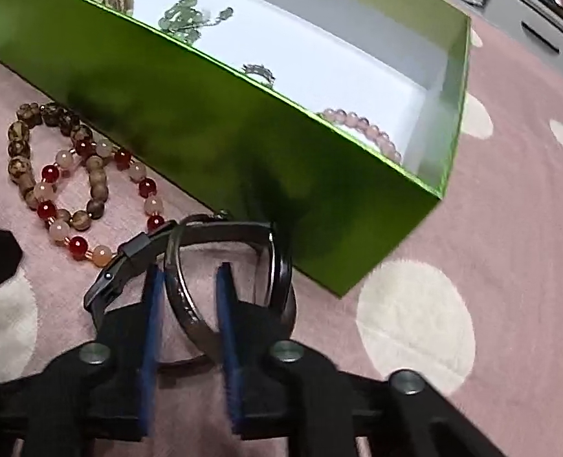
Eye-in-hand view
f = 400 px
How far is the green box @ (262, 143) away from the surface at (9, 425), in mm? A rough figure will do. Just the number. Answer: 109
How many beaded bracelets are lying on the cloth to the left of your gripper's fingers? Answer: Two
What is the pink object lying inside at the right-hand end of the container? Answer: It is a bracelet of pink beads.
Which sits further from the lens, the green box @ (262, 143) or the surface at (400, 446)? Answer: green box @ (262, 143)
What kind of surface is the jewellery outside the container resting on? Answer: A pink cloth with pale polka dots
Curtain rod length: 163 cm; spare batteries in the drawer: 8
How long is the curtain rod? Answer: 163 cm
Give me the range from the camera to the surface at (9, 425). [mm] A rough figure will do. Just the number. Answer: 57
